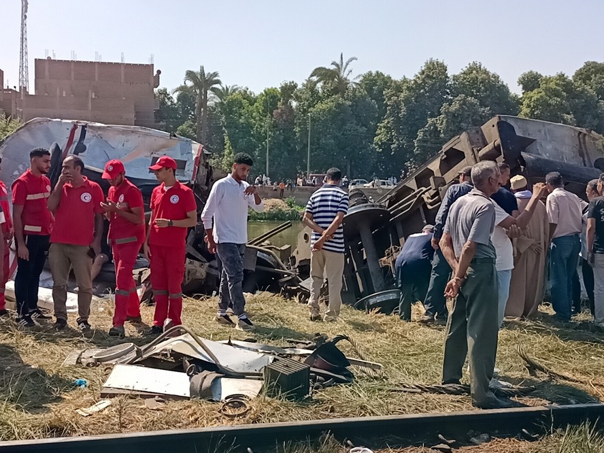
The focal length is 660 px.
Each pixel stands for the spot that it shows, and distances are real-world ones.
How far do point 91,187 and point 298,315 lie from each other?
3054mm

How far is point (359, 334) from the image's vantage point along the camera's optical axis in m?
7.23

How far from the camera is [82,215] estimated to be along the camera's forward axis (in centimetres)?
671

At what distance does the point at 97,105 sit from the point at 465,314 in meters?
60.5

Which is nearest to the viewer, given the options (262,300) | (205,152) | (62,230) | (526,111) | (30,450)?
(30,450)

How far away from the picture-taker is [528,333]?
7279mm

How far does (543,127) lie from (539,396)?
20.2 ft

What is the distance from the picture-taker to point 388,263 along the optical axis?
32.9ft

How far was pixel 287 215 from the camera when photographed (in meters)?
39.0

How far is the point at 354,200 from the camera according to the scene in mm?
11306

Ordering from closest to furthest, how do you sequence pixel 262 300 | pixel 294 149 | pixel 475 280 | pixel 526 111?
pixel 475 280, pixel 262 300, pixel 526 111, pixel 294 149

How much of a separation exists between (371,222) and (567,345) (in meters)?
4.11

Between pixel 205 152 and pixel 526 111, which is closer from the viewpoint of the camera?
pixel 205 152

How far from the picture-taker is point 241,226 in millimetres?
7306

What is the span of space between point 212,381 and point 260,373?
50 cm

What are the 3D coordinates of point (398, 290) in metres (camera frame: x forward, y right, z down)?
(8.77, 1.27, 0.85)

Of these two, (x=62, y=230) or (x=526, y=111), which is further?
(x=526, y=111)

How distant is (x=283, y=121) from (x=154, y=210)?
52927mm

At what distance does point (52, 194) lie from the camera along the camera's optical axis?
6.62 m

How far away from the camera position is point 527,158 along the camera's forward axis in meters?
9.38

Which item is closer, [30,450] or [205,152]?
[30,450]

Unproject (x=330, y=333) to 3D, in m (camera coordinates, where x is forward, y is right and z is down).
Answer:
(7.26, 0.31, 1.17)

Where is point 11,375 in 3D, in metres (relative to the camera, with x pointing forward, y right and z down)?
(5.31, -2.34, 1.20)
